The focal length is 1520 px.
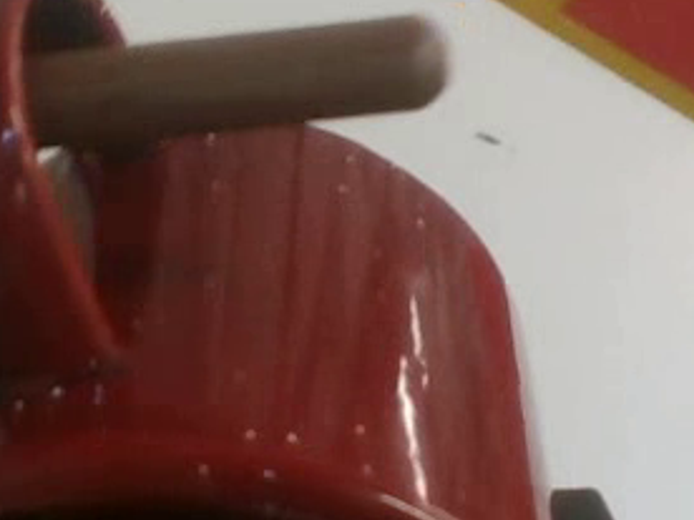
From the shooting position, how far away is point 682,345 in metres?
0.46

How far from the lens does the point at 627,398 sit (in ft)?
1.41

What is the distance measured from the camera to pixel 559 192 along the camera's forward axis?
498 millimetres

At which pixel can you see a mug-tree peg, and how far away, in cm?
(242, 81), 14.6 cm

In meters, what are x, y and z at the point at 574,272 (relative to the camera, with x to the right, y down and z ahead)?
(0.069, 0.004, 0.466)

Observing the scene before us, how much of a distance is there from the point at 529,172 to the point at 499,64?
0.06 meters

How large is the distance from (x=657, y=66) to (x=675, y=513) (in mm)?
487

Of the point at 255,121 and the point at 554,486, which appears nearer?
the point at 255,121

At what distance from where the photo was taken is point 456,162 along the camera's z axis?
19.07 inches

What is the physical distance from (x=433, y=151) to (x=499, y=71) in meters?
0.07

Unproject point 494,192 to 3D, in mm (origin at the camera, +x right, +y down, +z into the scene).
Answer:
(46, -21, 480)

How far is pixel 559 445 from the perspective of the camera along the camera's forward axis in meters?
0.40

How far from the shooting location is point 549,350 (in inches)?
16.89

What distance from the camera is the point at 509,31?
0.57 metres

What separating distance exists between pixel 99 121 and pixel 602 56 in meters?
0.73

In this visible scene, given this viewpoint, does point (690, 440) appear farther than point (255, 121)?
Yes

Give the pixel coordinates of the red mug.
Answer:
(290, 375)

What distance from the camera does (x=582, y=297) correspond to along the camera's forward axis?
45.7 centimetres
